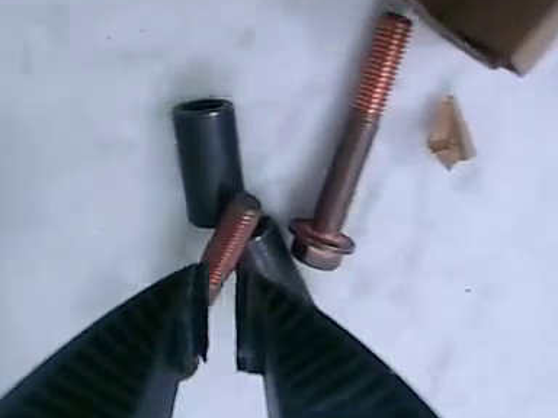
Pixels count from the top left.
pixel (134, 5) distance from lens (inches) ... 7
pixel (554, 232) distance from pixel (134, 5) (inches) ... 6
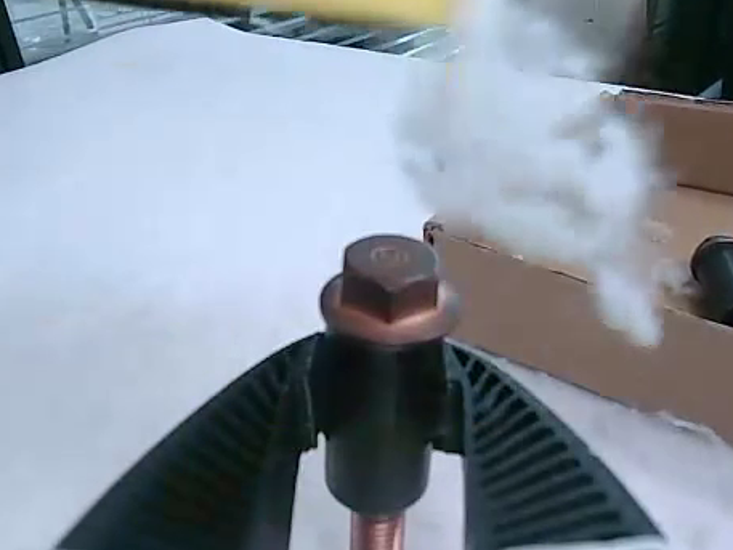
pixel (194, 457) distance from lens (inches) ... 4
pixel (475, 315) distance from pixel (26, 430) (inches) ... 6
